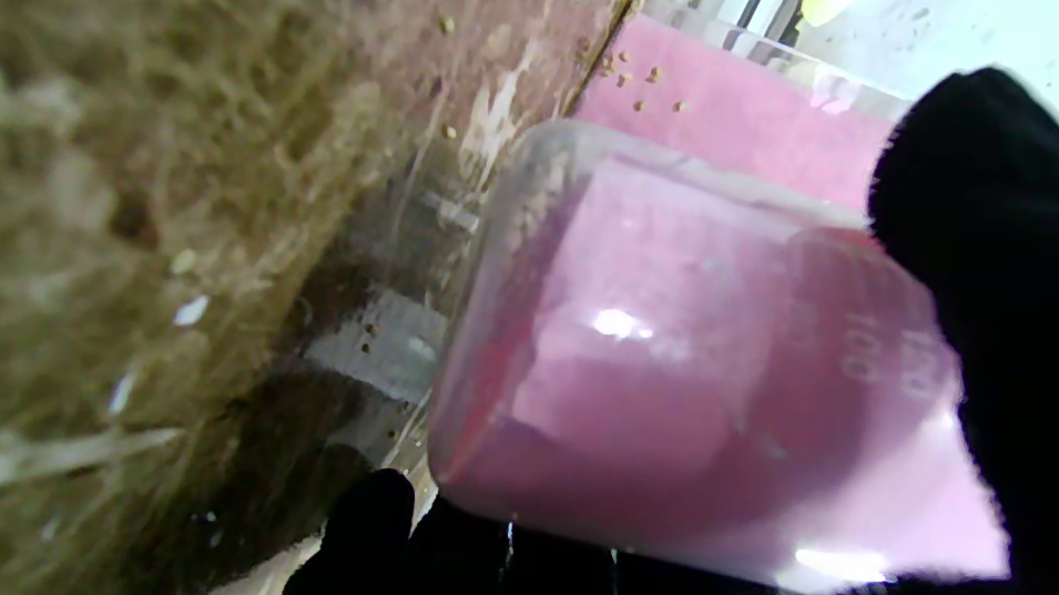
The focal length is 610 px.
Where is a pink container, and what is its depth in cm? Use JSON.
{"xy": [696, 392], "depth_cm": 7.6}
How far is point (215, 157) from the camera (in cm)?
6.2
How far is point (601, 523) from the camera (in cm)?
8.1
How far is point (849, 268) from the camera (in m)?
0.079
